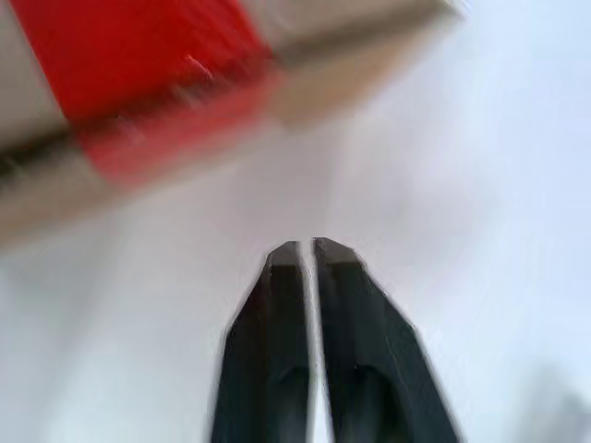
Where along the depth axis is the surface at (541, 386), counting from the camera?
14.9 cm.

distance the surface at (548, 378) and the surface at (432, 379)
13.0 cm.

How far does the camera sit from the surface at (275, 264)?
7.8 cm.

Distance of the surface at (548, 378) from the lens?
15.1 cm.

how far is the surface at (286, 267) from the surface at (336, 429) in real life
3.2 cm.

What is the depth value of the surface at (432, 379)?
6.1 cm.

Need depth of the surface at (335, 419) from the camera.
6.8 cm.

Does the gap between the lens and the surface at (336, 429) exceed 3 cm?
Yes.

